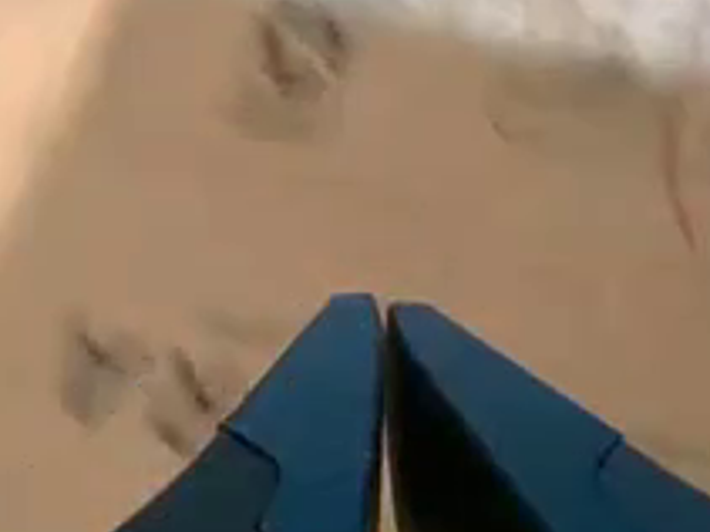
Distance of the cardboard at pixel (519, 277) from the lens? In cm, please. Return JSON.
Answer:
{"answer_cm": 28.6}
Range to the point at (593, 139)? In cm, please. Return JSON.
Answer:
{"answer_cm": 31.1}
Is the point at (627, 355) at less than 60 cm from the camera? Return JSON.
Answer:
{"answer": true}
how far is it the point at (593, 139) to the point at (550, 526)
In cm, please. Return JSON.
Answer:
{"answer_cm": 25.7}
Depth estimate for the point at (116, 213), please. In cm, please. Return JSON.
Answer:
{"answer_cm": 29.5}
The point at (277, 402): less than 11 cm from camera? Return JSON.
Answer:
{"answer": true}
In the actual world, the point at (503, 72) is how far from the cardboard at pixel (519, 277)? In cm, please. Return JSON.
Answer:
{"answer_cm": 6.7}
